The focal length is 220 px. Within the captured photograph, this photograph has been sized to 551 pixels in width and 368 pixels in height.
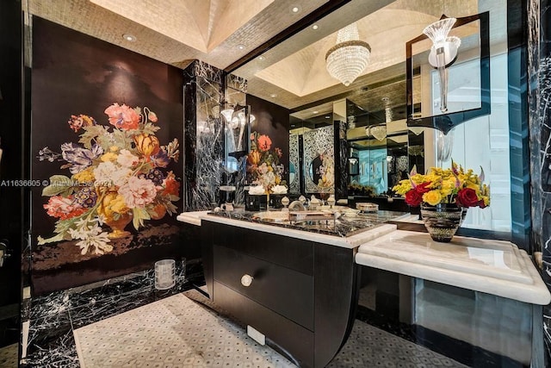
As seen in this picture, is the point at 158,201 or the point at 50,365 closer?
the point at 50,365

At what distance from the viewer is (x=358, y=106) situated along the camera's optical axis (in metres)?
2.04

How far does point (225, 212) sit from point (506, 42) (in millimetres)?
2208

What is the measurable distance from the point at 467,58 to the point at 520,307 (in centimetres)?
140

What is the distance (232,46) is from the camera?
2418 mm

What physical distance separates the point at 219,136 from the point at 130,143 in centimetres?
101

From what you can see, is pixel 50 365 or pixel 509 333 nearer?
pixel 509 333

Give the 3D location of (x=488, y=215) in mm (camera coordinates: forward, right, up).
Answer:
(1275, 1232, -179)

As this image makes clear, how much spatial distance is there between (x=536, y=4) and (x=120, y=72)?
319 cm

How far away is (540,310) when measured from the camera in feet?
2.73

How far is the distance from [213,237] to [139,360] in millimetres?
954

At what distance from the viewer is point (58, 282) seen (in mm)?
2061

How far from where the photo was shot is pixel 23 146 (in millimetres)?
1219

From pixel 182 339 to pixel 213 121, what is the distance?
7.73 feet

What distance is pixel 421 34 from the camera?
60.7 inches

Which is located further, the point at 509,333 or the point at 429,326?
the point at 429,326

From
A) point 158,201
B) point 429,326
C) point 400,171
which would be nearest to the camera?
point 429,326

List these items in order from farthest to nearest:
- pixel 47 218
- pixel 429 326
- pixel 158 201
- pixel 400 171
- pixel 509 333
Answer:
pixel 158 201 → pixel 47 218 → pixel 400 171 → pixel 429 326 → pixel 509 333

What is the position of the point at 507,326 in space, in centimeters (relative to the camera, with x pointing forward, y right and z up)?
(111, 117, -71)

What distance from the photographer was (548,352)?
773 mm

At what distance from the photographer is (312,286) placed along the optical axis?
1243mm

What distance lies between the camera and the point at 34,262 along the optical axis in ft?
6.44

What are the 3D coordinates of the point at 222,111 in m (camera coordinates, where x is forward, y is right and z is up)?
(2.89, -0.69, 0.95)
